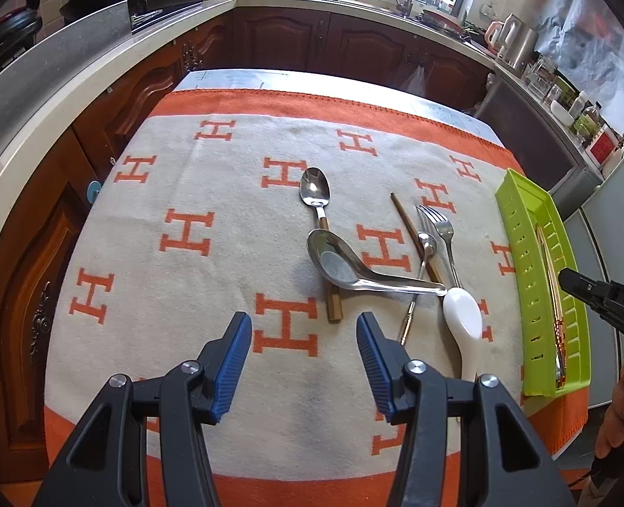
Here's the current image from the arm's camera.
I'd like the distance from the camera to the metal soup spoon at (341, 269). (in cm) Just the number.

19.2

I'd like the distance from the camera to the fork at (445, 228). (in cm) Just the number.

22.4

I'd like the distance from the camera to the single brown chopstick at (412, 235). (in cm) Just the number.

23.4

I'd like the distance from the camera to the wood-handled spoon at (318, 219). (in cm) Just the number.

22.1

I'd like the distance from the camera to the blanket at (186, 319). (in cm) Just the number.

16.9

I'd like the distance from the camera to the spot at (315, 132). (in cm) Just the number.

29.0

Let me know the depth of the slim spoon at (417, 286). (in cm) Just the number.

20.0

